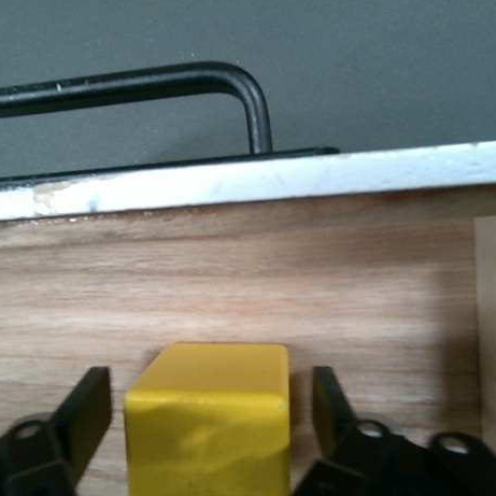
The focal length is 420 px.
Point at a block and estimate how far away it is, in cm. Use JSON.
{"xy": [208, 416], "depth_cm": 12.3}
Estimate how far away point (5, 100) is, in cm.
13.4
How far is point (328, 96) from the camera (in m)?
0.261
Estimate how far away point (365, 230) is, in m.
0.157
